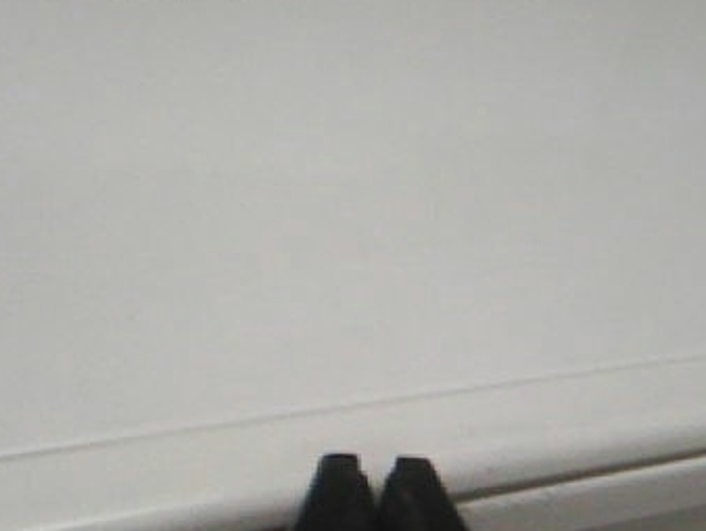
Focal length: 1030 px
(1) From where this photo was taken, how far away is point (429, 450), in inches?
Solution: 5
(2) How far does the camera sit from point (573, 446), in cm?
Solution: 14
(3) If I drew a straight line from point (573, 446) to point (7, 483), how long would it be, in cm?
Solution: 7
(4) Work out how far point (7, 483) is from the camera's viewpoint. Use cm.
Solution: 11
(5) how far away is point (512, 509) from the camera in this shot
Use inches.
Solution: 5
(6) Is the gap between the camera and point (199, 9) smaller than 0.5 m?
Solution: yes
